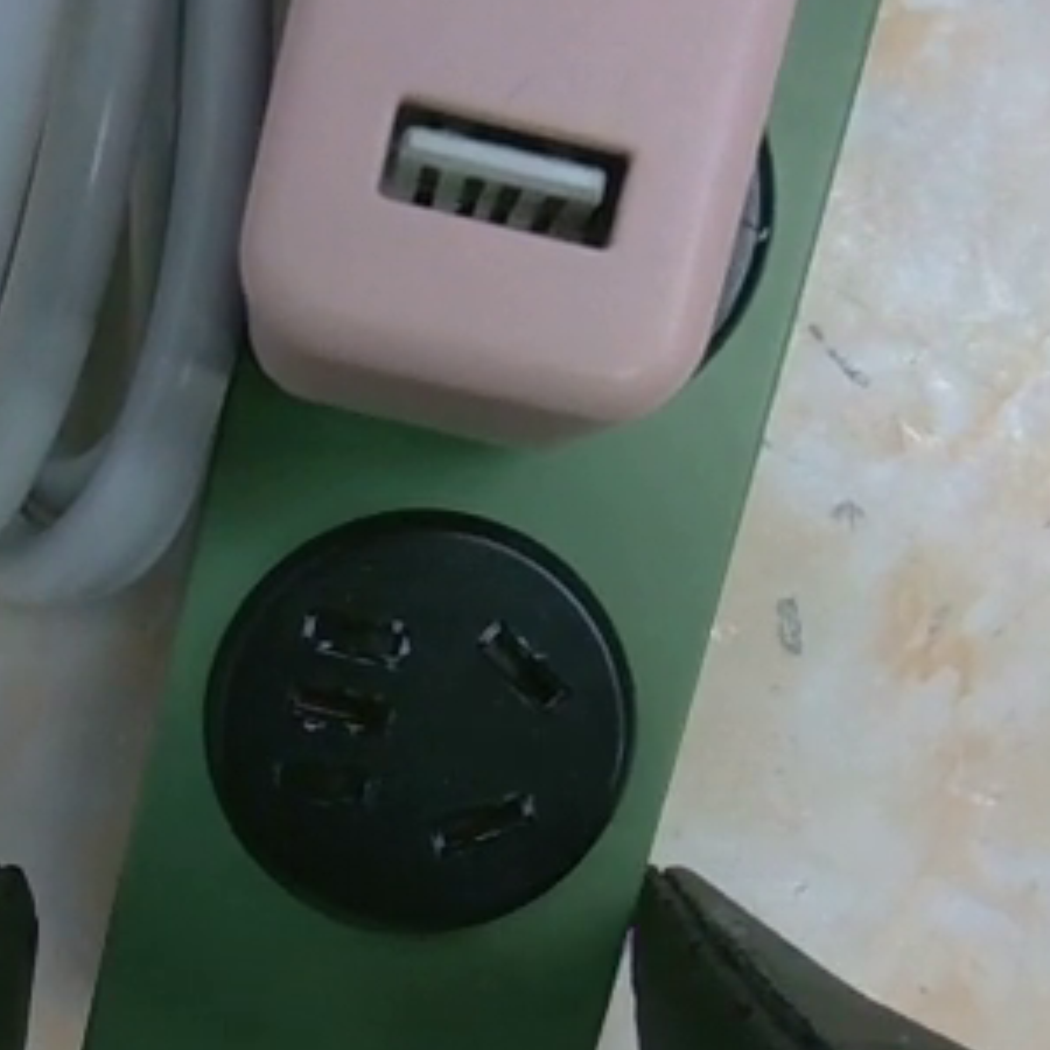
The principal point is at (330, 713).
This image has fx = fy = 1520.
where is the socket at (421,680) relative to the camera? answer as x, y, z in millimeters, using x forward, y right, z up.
(128, 8, 3)

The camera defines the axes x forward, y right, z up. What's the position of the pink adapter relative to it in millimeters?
(76, 10, 35)

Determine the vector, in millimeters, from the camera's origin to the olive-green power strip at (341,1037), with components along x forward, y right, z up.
(134, 1, -29)

